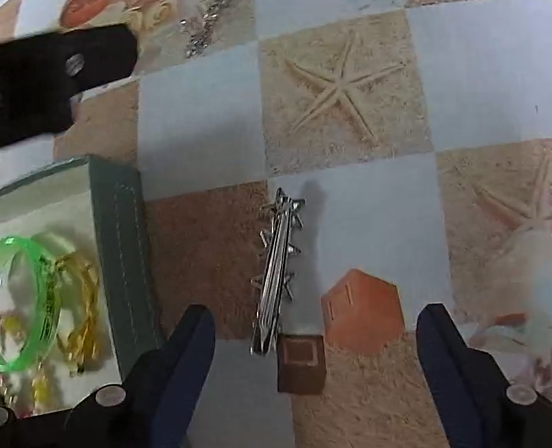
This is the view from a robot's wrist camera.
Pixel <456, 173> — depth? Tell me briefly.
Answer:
From the lens, pixel <456, 173> is about 14.3 centimeters away.
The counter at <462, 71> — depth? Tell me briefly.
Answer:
From the lens, the counter at <462, 71> is about 14.3 centimeters away.
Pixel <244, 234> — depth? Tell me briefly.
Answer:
From the lens, pixel <244, 234> is about 17.2 centimeters away.
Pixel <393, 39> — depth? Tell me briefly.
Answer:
From the lens, pixel <393, 39> is about 15.4 centimeters away.
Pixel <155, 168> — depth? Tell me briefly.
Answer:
From the lens, pixel <155, 168> is about 19.0 centimeters away.
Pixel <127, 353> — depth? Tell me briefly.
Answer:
From the lens, pixel <127, 353> is about 15.5 centimeters away.
